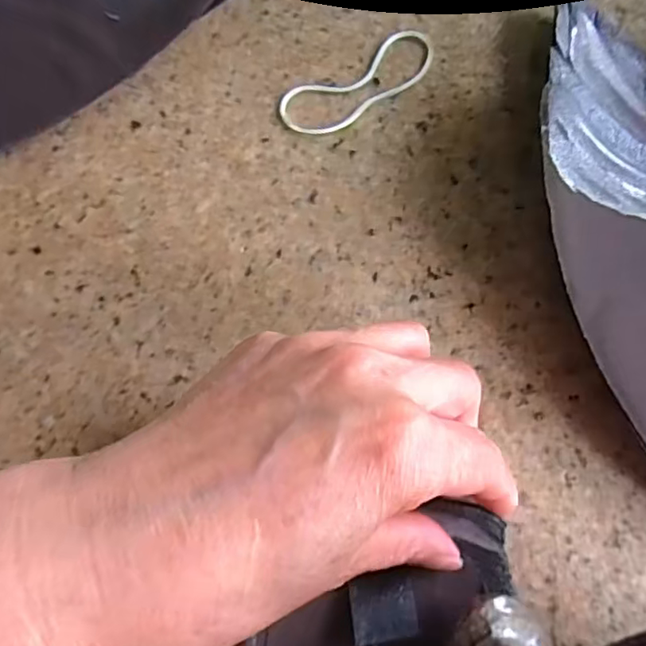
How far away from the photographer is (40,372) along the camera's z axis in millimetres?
203

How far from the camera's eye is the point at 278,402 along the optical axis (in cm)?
13.1

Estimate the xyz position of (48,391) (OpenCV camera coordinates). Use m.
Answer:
(-0.098, 0.024, 0.202)

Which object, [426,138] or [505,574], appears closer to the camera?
[505,574]

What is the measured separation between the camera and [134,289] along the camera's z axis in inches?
8.19

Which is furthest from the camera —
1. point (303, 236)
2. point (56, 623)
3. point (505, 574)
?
point (303, 236)

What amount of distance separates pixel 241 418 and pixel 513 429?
0.363 ft

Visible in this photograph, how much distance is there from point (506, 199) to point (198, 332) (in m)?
0.125

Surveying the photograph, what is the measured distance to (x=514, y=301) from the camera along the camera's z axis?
0.207m

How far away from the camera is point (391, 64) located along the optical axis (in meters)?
0.223

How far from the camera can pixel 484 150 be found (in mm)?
216

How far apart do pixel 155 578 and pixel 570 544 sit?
14.4 centimetres

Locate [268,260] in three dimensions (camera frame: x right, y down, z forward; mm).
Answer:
(-20, -23, 210)

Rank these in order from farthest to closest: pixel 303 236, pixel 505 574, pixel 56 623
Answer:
pixel 303 236
pixel 505 574
pixel 56 623

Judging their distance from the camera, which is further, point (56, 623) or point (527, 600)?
point (527, 600)

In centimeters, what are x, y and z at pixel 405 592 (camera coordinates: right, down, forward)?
(2.7, 8.7, 18.3)

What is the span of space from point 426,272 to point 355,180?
44mm

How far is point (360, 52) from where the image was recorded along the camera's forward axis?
224mm

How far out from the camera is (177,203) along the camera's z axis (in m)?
0.214

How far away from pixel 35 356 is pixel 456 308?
15.4 centimetres

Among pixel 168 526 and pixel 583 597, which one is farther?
pixel 583 597

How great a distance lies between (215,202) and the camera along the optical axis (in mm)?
214

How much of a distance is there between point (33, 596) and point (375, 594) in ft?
0.357
